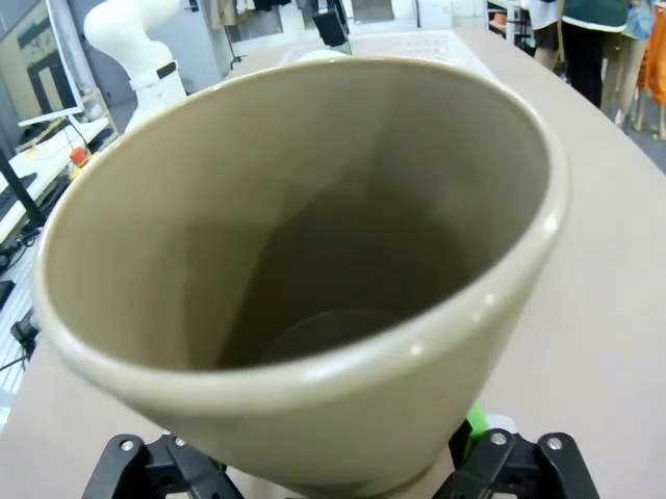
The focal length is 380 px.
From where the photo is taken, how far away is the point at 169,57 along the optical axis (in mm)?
697

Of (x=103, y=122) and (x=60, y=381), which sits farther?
(x=103, y=122)

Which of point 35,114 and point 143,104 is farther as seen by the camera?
point 35,114

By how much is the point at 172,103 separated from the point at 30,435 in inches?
29.41

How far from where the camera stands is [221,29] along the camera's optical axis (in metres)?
3.140

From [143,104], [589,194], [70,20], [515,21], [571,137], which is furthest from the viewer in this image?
[70,20]

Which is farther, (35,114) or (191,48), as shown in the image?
(191,48)

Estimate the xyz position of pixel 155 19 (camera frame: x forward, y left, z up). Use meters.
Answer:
(0.632, 0.387, 0.530)

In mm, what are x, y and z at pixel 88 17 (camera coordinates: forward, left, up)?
(516, 485, 488)

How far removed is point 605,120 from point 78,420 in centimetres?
60.2

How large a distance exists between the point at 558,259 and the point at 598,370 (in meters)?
0.087

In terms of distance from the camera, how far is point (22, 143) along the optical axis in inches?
82.28

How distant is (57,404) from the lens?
0.673 feet

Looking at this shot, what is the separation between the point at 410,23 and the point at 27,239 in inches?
151.37

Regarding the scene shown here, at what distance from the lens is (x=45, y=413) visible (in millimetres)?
201

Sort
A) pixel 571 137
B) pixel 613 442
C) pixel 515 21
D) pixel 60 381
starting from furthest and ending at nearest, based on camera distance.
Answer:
pixel 515 21 > pixel 571 137 > pixel 60 381 > pixel 613 442

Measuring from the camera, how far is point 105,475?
0.072 m

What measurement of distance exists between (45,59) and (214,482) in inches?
44.69

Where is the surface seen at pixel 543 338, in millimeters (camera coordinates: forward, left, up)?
(190, -119, -42)

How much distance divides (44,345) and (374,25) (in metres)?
3.993

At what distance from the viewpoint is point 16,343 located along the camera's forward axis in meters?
0.455

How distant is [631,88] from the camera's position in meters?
1.428

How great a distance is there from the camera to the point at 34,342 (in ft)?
1.397
